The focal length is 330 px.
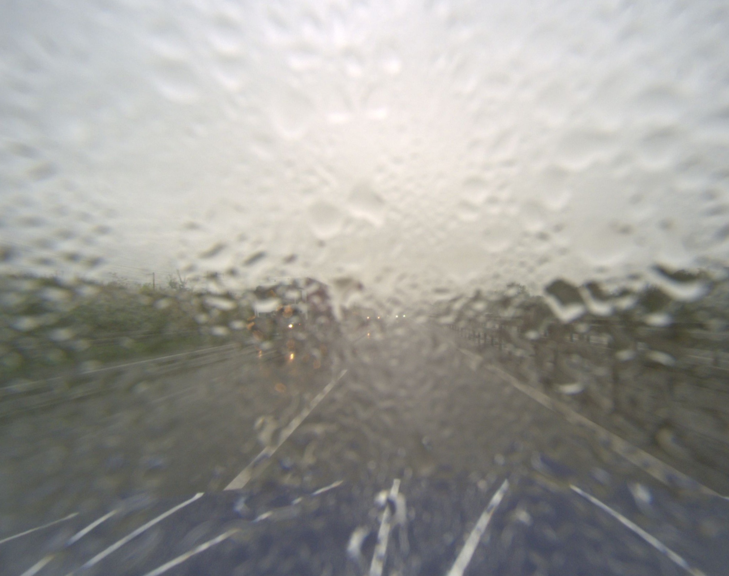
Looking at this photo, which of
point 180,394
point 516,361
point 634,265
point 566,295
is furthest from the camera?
point 566,295

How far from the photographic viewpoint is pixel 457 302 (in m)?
3.09

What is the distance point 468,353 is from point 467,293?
987 centimetres

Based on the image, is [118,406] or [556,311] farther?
[556,311]

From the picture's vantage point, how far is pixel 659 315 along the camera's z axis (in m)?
28.3

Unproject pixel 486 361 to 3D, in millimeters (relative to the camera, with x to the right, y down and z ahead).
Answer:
(3949, 2360, 9974)

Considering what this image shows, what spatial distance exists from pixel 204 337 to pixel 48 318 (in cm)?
686

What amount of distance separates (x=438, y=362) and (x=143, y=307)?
21.7m

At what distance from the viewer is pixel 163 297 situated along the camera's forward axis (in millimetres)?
27971

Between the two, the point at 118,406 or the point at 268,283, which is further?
the point at 268,283

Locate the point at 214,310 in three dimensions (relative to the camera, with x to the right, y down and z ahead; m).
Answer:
(-13.37, 2.20, 31.50)

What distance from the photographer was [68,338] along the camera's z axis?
16.6 m

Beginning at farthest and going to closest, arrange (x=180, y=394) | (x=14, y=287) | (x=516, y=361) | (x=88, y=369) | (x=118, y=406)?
1. (x=14, y=287)
2. (x=88, y=369)
3. (x=516, y=361)
4. (x=180, y=394)
5. (x=118, y=406)

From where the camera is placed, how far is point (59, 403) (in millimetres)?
7110

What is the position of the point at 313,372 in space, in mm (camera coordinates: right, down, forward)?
(-1295, 2305, 8898)

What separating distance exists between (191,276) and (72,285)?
11.6 metres

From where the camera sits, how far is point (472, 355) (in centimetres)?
1144

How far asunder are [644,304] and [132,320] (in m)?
49.0

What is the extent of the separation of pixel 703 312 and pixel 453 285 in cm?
4045

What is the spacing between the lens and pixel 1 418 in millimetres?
6130

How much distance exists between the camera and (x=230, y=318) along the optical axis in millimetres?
33474

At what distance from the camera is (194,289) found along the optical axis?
3403 cm

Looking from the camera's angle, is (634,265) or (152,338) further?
(152,338)
